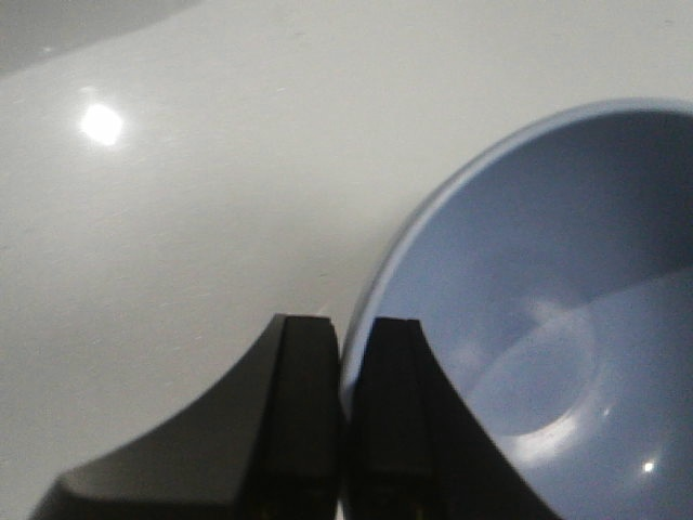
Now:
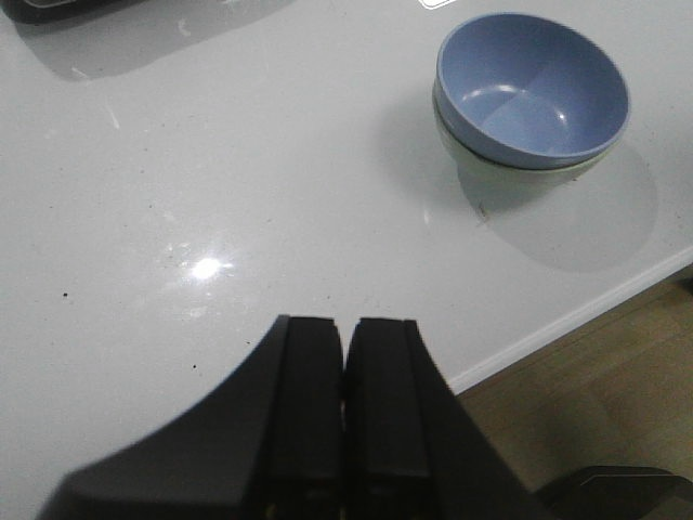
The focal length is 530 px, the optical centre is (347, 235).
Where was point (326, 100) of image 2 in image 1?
[266, 212]
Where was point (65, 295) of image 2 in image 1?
out of view
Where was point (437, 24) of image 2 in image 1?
[442, 83]
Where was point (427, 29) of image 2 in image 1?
[425, 92]
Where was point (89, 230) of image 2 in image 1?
out of view
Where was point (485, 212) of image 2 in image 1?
hidden
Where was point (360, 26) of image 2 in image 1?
[325, 69]
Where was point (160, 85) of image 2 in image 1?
out of view
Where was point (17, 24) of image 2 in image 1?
out of view
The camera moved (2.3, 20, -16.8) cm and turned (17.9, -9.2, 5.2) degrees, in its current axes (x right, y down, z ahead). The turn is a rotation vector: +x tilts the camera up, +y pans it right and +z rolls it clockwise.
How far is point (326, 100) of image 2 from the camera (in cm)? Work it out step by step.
In image 1: (266, 212)
Lens distortion: small
Without the rotation = (266, 212) rotated by (-17.9, 9.2, -5.2) degrees = (357, 384)
Shift in y = 384 − 100 = 284 px
Pixels from centre = 384 − 235 = 149 px
Depth = (focal length × move down − pixels from centre × move ahead) / shift = (530 × 20 − 149 × (-16.8)) / 284 = (10600 − (-2503.2)) / 284 = 13103.2 / 284 = 46.1 cm
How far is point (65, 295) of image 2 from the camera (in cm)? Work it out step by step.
In image 1: out of view, so can't triangulate
Depth ≈ 38.8 cm
